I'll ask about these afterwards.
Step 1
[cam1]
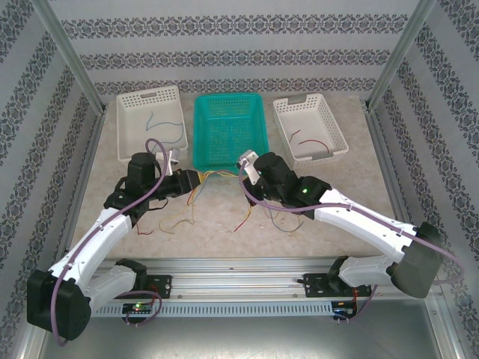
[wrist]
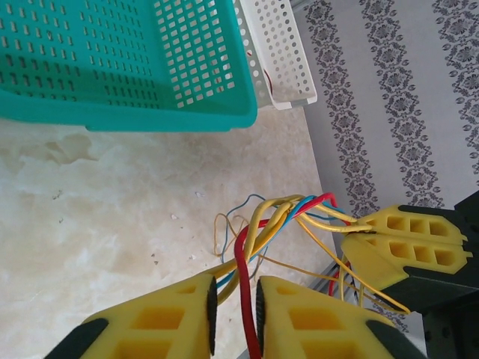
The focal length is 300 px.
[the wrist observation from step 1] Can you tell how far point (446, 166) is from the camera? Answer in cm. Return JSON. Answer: {"estimate_cm": 64.2}
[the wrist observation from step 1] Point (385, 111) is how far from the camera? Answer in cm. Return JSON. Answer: {"estimate_cm": 70.3}
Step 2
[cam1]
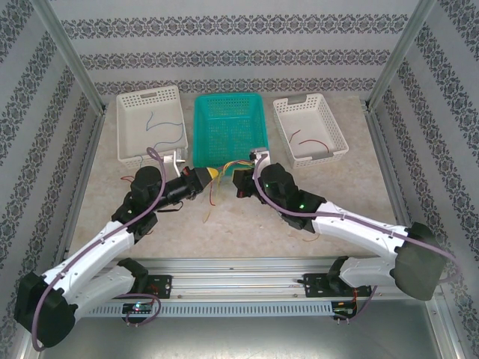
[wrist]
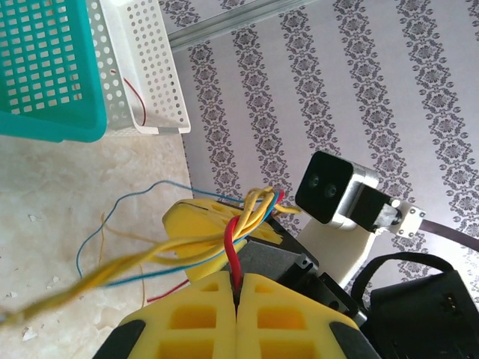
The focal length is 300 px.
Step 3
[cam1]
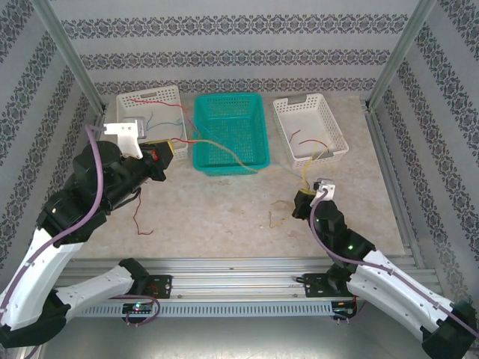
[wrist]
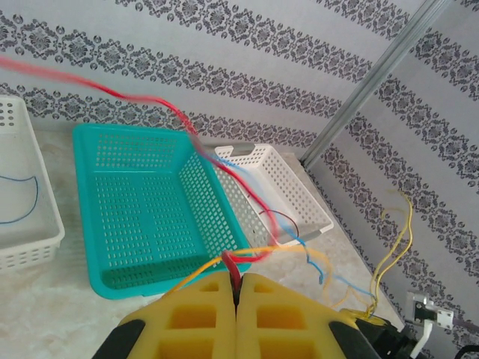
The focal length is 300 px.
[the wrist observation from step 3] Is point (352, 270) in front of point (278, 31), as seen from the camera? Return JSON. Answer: {"estimate": false}
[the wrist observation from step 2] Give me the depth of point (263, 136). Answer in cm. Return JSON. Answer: {"estimate_cm": 77.6}
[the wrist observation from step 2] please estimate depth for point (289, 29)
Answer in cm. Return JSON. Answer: {"estimate_cm": 76.4}
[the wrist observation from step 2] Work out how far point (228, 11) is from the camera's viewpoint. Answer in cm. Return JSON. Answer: {"estimate_cm": 77.8}
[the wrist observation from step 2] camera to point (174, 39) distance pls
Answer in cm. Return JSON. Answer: {"estimate_cm": 82.8}
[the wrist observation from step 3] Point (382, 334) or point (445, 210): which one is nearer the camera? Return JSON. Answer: {"estimate": "point (382, 334)"}
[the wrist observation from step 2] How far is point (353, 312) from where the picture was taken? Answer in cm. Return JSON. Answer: {"estimate_cm": 15.9}
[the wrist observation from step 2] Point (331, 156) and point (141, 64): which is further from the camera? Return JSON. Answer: {"estimate": "point (141, 64)"}
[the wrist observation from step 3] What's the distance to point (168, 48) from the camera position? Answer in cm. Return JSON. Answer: {"estimate_cm": 60.3}
